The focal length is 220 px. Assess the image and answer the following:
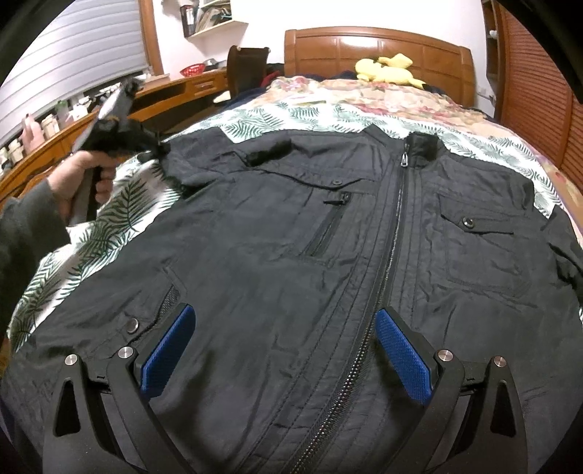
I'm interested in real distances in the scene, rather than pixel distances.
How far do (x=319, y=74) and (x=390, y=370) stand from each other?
1.779 metres

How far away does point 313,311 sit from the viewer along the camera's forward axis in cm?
14.3

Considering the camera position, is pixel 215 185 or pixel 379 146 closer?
pixel 215 185

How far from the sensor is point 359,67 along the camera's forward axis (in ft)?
3.488

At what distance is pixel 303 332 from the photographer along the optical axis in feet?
0.431

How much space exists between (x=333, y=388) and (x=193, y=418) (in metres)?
0.081

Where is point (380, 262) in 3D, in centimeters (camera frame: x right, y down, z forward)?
(7.8, 1.6, 17.3)

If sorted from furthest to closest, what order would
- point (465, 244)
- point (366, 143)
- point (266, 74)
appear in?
point (266, 74)
point (366, 143)
point (465, 244)

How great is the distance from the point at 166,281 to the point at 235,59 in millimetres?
1224

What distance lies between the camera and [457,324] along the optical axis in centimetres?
11.4

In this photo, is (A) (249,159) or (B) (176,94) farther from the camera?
(B) (176,94)

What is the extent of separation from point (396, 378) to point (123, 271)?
242mm

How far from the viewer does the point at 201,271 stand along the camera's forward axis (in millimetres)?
179

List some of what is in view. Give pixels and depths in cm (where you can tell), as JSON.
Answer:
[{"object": "headboard", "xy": [379, 47]}, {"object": "black jacket", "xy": [328, 255], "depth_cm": 18.5}, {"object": "floral quilt", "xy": [383, 95], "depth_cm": 95.6}, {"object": "yellow plush toy", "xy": [386, 69], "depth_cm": 100.4}]

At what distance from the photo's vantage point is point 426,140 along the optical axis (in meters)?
0.294

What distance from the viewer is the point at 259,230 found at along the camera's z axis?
207 mm

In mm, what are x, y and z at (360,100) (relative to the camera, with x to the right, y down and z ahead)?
(349, -658, 849)

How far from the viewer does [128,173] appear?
0.412 metres
